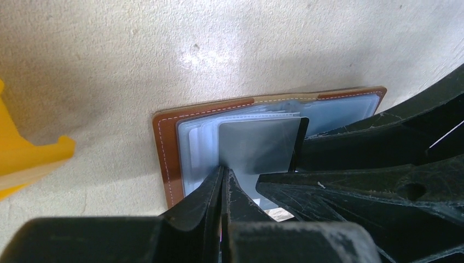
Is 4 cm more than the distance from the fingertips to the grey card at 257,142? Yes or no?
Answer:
yes
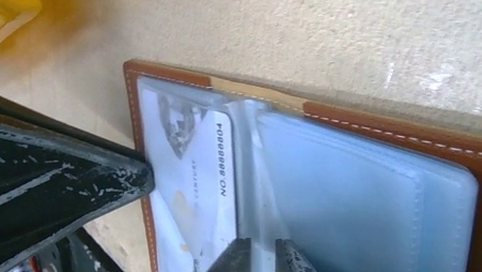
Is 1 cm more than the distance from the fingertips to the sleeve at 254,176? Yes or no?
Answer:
no
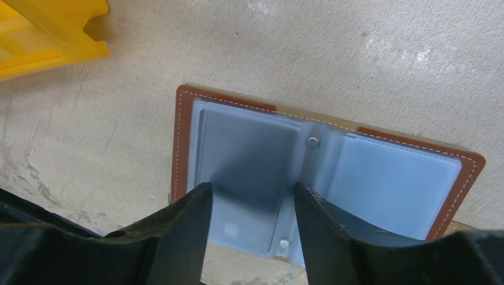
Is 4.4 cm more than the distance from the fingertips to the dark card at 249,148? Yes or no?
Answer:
yes
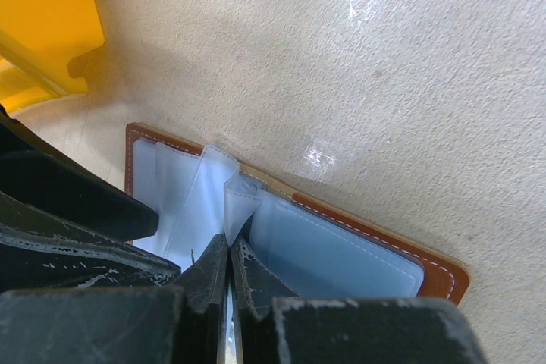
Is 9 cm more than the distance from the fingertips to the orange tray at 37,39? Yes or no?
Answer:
no
